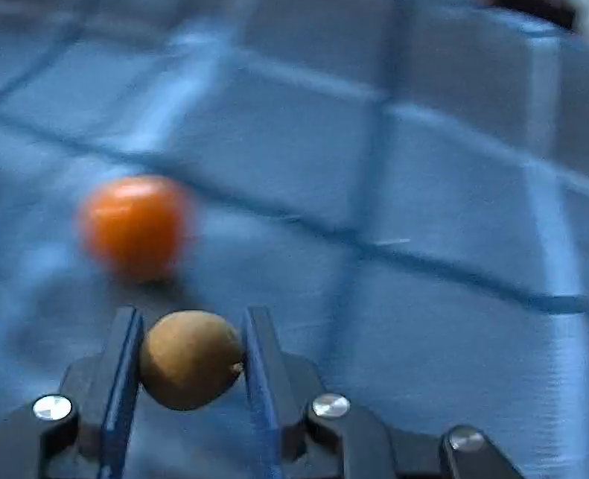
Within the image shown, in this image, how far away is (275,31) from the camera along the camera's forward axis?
26.2 cm

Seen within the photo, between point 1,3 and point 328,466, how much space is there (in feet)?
1.210

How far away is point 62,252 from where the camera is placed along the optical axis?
153 millimetres

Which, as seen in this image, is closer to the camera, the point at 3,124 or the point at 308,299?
the point at 308,299

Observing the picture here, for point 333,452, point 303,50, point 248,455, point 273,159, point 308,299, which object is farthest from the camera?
point 303,50

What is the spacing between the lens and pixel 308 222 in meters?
0.188

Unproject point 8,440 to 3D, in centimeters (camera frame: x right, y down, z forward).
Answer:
(-4.6, 3.6, 6.0)

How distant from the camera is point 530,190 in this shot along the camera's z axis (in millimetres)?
230

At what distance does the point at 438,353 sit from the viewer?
158 millimetres

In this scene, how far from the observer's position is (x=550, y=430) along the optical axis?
5.46 inches

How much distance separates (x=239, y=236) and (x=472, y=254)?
4.04 inches

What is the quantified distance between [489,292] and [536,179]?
101 millimetres

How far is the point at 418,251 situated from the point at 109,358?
5.36 inches

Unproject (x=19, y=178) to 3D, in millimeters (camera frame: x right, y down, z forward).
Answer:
(-120, -26, 174)

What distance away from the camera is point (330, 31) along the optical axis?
263 millimetres

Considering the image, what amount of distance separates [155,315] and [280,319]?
0.042m

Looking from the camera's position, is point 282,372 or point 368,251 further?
point 368,251

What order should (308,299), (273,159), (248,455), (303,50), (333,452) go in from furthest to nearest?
1. (303,50)
2. (273,159)
3. (308,299)
4. (248,455)
5. (333,452)

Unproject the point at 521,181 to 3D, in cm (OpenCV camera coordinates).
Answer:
(13.1, -2.9, 23.4)

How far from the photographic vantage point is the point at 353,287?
17.1 centimetres

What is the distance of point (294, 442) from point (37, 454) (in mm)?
44

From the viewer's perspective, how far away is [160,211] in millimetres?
139

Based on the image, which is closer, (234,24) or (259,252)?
(259,252)
